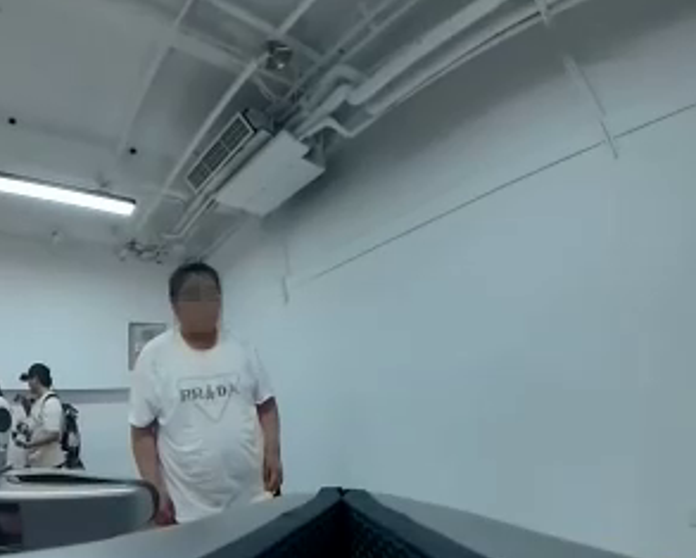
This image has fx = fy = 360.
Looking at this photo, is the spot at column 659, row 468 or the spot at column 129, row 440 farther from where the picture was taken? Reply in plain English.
Of the spot at column 659, row 468 and the spot at column 129, row 440, the more remote from the camera is the spot at column 129, row 440.
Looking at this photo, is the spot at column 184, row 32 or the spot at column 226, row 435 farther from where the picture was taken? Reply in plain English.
Of the spot at column 184, row 32 and the spot at column 226, row 435, the more remote from the camera is the spot at column 184, row 32.
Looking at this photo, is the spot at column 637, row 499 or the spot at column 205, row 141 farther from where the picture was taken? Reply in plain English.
Of the spot at column 637, row 499 and the spot at column 205, row 141, the more remote from the camera is the spot at column 205, row 141.
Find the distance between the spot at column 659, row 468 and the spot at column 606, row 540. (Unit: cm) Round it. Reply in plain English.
The spot at column 659, row 468 and the spot at column 606, row 540 are 42cm apart.
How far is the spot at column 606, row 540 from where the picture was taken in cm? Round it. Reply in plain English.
Along the camera's viewing axis, the spot at column 606, row 540 is 120cm out.
